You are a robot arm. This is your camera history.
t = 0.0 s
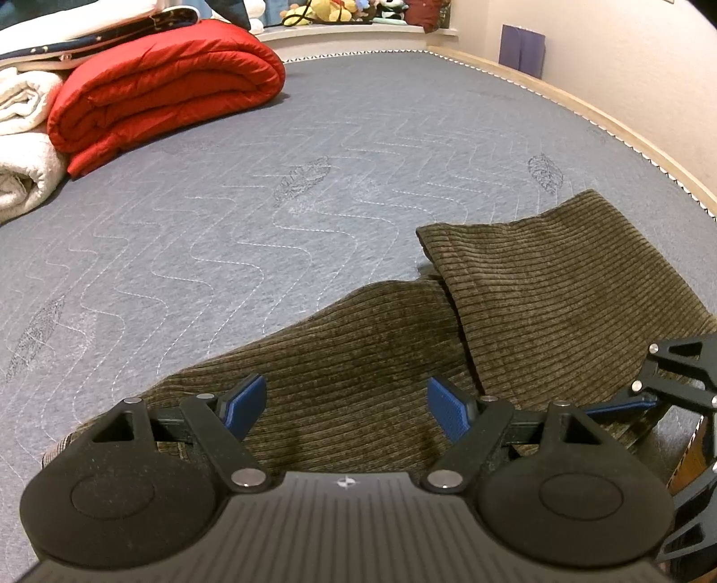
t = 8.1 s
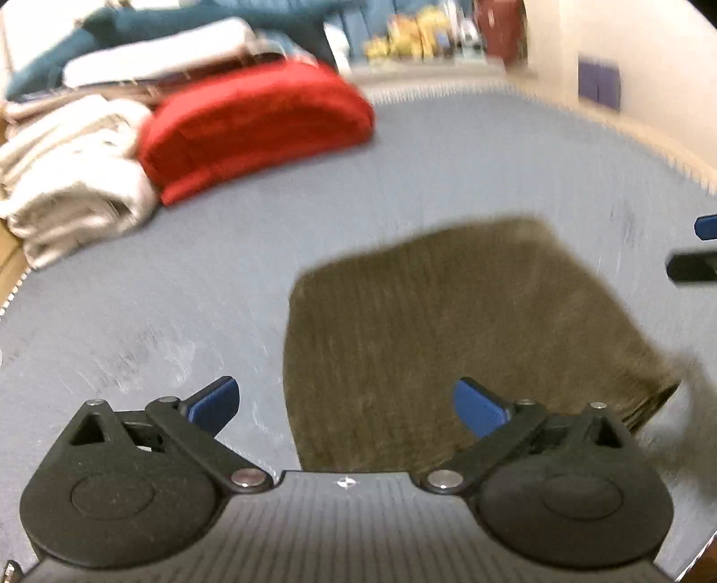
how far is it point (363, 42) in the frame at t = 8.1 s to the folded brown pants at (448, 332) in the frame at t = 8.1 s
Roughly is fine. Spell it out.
one hundred eighty-five centimetres

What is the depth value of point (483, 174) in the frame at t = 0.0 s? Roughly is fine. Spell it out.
forty-five centimetres

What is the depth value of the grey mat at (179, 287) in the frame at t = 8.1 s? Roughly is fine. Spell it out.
forty-eight centimetres

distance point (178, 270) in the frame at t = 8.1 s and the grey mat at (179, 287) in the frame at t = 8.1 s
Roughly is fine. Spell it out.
five centimetres

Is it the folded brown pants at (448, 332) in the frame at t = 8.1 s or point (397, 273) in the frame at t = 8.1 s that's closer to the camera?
the folded brown pants at (448, 332) in the frame at t = 8.1 s

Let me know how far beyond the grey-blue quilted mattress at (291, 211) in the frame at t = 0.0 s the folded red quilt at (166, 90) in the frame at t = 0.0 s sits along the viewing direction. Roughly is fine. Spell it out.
fourteen centimetres

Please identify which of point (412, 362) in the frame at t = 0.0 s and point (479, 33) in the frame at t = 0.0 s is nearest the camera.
point (412, 362) in the frame at t = 0.0 s

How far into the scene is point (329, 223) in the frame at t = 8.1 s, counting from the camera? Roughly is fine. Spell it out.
fifty-three centimetres

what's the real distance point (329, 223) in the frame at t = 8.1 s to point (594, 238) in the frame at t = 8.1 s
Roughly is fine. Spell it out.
forty-three centimetres

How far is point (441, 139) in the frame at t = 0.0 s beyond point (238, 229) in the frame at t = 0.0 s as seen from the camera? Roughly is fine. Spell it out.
sixteen centimetres

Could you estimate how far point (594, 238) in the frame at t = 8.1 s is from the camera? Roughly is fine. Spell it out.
forty centimetres

